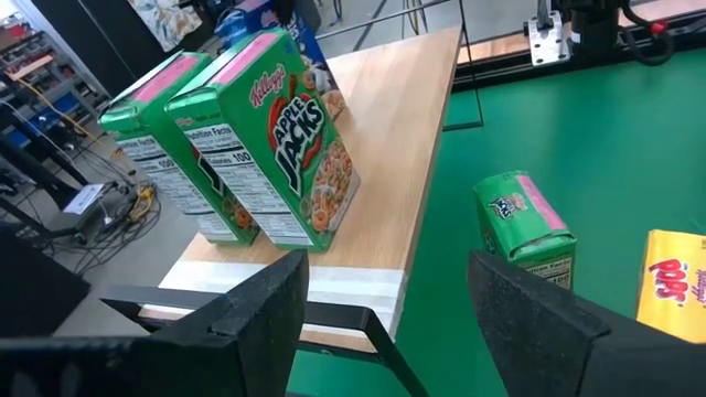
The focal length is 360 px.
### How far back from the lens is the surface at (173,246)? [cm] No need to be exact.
about 214 cm

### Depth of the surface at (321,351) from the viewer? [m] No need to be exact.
about 0.19 m

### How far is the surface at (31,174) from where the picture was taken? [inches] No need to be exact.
about 115 in

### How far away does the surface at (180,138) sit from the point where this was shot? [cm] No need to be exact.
about 22 cm

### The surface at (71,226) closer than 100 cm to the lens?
no

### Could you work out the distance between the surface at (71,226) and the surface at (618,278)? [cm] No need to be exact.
about 321 cm

